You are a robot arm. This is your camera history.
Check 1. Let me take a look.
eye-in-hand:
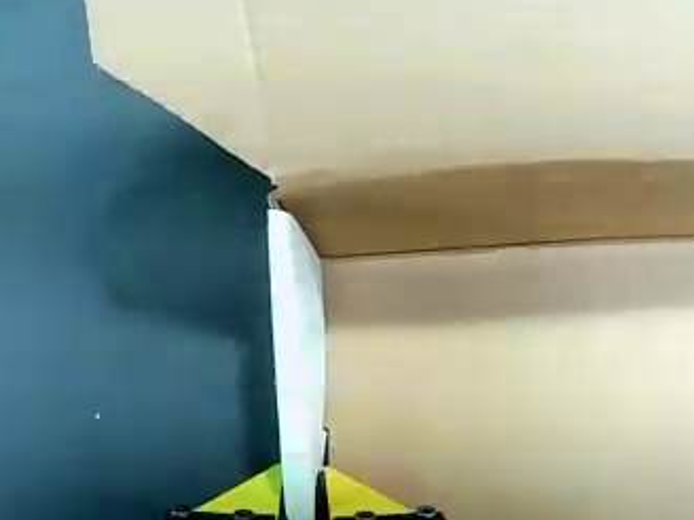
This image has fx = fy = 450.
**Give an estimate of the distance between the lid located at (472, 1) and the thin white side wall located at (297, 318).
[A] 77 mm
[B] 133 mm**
[A]

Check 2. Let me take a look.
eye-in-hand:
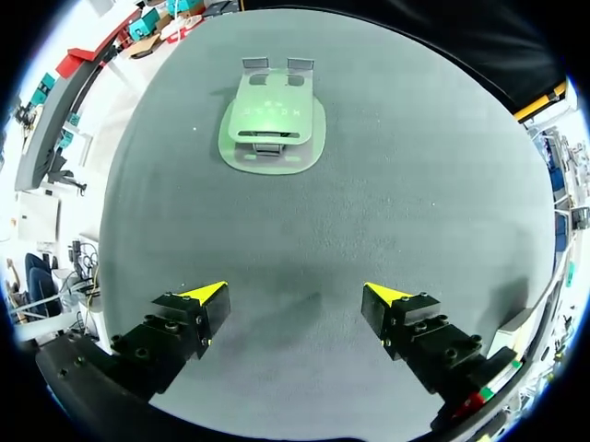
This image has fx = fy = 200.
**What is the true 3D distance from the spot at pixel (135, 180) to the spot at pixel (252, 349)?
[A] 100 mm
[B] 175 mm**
[B]

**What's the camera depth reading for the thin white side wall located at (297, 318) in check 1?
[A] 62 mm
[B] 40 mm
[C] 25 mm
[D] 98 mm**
[D]

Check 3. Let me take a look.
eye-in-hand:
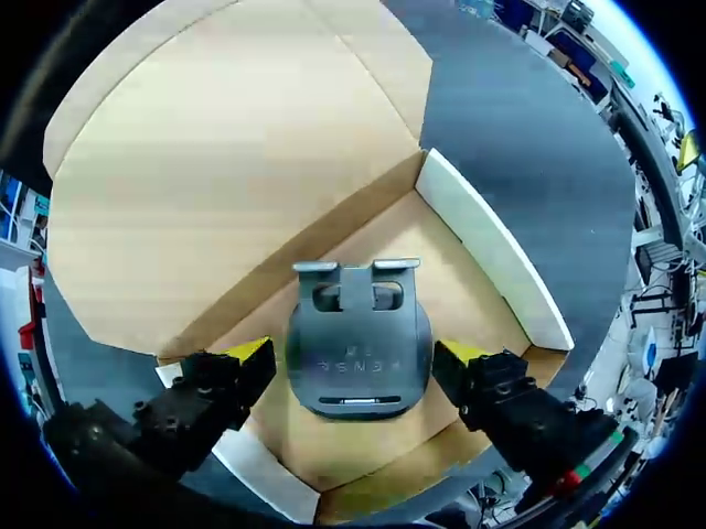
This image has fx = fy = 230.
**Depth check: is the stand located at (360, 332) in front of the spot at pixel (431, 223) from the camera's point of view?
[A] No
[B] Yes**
[B]

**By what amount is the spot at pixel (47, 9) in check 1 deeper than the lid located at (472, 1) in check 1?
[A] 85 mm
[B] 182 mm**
[B]

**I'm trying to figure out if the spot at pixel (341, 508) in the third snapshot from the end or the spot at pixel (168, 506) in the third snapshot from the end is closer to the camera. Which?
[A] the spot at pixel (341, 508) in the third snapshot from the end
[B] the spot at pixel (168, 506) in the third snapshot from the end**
[A]

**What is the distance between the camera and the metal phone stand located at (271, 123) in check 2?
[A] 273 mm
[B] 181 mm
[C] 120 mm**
[C]

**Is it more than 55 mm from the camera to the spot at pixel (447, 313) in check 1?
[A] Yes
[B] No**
[A]

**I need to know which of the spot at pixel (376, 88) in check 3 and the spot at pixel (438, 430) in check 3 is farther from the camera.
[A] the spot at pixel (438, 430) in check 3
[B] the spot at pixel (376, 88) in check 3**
[A]

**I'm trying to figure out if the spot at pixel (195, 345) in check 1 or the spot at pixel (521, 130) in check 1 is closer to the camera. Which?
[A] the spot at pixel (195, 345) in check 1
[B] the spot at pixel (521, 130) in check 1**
[B]

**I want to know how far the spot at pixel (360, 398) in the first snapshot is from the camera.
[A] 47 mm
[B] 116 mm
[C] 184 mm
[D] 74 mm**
[B]

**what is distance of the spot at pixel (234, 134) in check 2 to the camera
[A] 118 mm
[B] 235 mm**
[A]

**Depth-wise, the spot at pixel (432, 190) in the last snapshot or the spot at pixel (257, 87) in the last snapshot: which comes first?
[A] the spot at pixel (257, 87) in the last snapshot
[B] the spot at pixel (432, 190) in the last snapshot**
[A]

